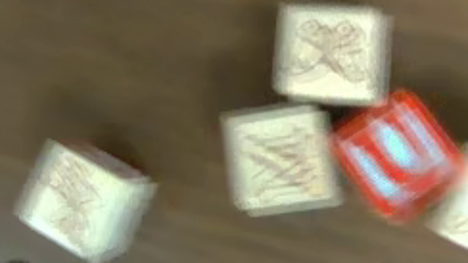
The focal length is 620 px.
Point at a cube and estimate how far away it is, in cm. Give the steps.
Pixel: (332, 39)
Opposite edges: (330, 102), (334, 6)
Size in pixels = sqrt((334 - 330)**2 + (102 - 6)**2) = 96 px
True size ~ 3.1 cm
Distance from the camera = focal length * true size / size in pixels = 620 * 3.1 / 96 = 20.0 cm
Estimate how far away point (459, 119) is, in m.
0.218
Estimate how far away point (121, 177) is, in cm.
21.6
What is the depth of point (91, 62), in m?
0.254
